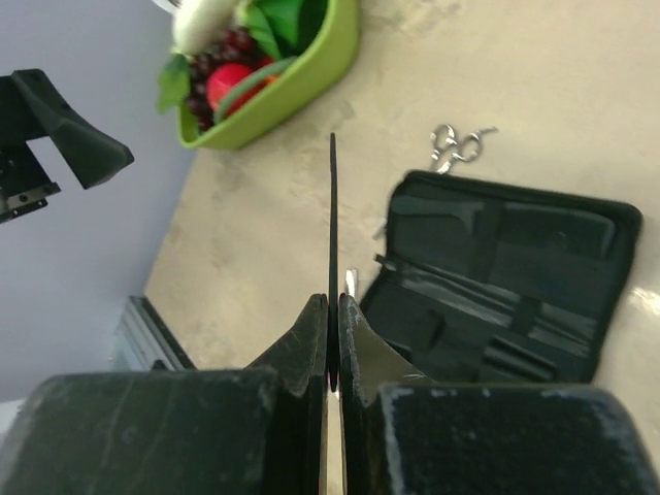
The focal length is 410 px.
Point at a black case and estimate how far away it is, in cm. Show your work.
Pixel: (498, 284)
Edges: (382, 268), (614, 305)
Apparent size = sqrt((614 - 382)^2 + (305 - 268)^2) = 235 px
Actual size ≈ 21.0 cm
Distance from the camera = focal length * actual size / apparent size = 410 * 21.0 / 235 = 36.6 cm
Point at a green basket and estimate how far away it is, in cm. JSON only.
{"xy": [328, 57], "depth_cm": 49.7}
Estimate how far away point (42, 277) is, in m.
0.727
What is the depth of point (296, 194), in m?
0.571
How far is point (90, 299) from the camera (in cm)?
80.0
